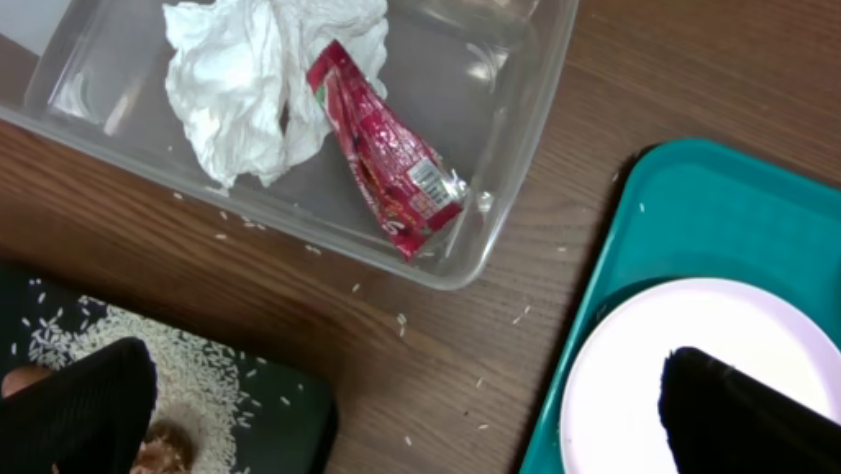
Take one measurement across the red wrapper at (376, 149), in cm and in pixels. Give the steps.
True size ≈ 13.2 cm
Opposite edges: (312, 67), (439, 229)
Size in pixels = √((439 − 312)² + (229 − 67)²) = 206 px
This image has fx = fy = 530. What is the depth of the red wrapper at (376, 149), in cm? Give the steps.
Depth = focal length × true size / size in pixels = 530 × 13.2 / 206 = 34.0 cm
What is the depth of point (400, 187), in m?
0.341
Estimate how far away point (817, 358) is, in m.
0.334
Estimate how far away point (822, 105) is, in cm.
37.9
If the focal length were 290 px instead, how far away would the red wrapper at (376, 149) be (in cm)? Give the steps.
Depth = focal length × true size / size in pixels = 290 × 13.2 / 206 = 18.6 cm
